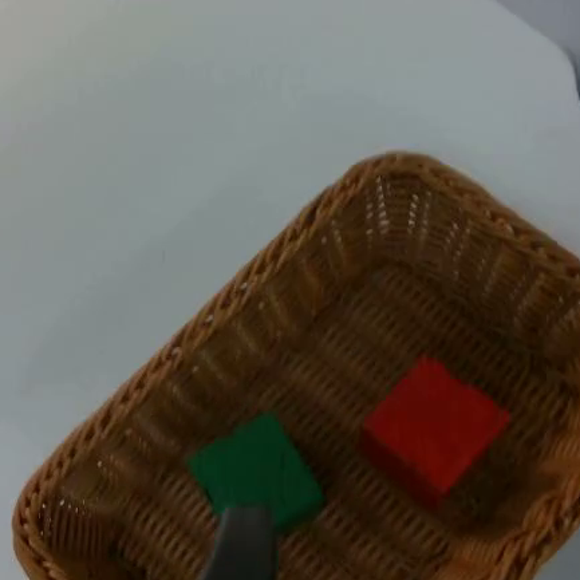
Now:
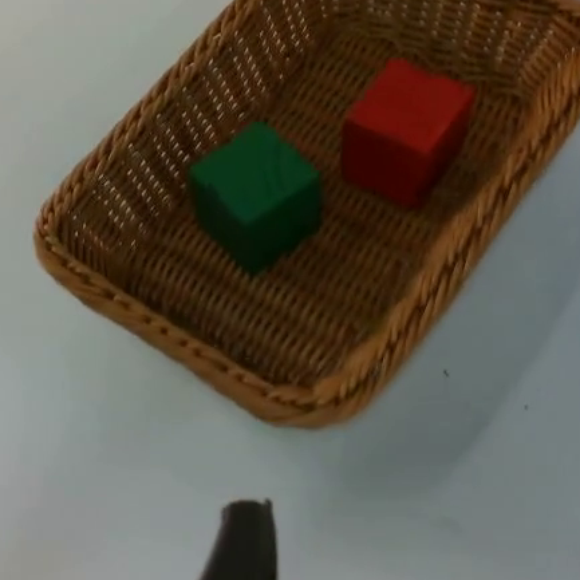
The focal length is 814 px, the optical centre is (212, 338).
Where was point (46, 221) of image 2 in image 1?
[28, 503]
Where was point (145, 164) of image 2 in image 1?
[147, 422]
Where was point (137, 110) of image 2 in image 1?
[142, 375]
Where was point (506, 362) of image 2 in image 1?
out of view
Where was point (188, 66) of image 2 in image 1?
[205, 324]
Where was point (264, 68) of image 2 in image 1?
[294, 308]
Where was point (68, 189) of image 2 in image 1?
[58, 463]
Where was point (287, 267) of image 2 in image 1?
[283, 552]
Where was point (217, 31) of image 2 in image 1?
[244, 281]
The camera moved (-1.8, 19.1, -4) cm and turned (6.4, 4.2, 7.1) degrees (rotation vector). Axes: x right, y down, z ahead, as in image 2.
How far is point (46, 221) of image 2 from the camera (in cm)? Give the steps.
Same point in image 1: (28, 503)
Lens distortion: small
Without the rotation = (28, 503) rotated by (-6.4, -4.2, -7.1) degrees = (-14, 631)
Shift in y = 631 - 221 = 410 px
Pixels from centre = 631 - 338 = 293 px
Depth = (focal length · move down - pixels from centre · move ahead) / shift = (814 · 19.1 - 293 · (-4)) / 410 = (15547.4 - (-1172)) / 410 = 16719.4 / 410 = 40.8 cm
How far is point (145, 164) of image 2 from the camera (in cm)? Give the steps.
Same point in image 1: (147, 422)
Lens distortion: small
Without the rotation = (147, 422) rotated by (-6.4, -4.2, -7.1) degrees = (102, 528)
Shift in y = 528 - 164 = 364 px
Pixels from centre = 528 - 338 = 190 px
Depth = (focal length · move down - pixels from centre · move ahead) / shift = (814 · 19.1 - 190 · (-4)) / 364 = (15547.4 - (-760)) / 364 = 16307.4 / 364 = 44.8 cm
